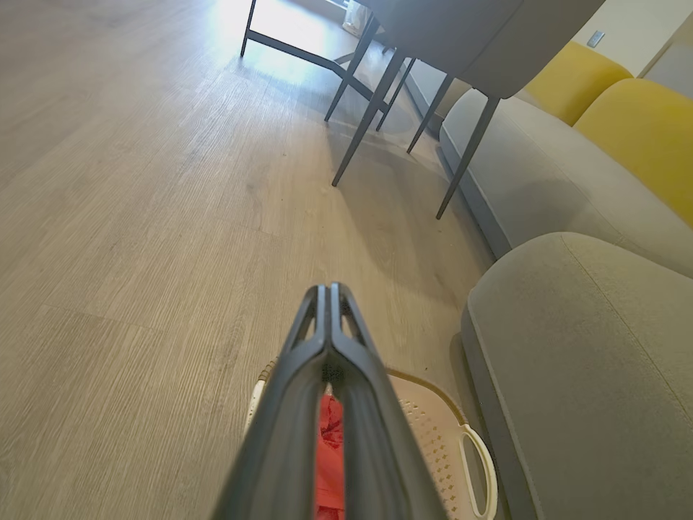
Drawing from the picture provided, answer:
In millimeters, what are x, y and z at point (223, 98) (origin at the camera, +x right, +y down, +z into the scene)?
(-442, -580, 1227)

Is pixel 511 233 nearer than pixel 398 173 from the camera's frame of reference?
Yes

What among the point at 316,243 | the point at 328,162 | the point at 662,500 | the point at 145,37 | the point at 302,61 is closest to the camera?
the point at 662,500

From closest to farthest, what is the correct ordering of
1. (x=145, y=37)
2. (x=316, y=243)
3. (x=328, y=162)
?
(x=316, y=243) → (x=328, y=162) → (x=145, y=37)

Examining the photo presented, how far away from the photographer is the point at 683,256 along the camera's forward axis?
0.830 m

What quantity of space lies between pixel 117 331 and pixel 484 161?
1.236 metres

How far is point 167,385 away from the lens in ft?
1.674

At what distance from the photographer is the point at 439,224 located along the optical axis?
46.92 inches

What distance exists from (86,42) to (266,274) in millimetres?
1137

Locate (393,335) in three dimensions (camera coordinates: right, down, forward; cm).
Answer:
(10.0, 16.0, 75.8)

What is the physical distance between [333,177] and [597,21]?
2.399 meters

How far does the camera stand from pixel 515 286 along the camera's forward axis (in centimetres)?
63.8

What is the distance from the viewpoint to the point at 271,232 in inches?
33.02

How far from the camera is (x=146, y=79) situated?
1.115 metres

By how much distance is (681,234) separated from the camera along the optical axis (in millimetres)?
913

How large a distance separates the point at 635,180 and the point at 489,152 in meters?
0.471

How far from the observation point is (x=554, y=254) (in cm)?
60.3

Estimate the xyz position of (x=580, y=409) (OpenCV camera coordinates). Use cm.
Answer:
(31.2, 19.9, 47.4)

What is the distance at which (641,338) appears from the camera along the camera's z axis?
459 mm

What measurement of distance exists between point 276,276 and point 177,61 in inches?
42.83

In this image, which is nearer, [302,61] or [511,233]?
[511,233]

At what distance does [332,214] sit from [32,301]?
0.675 metres

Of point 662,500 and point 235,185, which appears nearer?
point 662,500
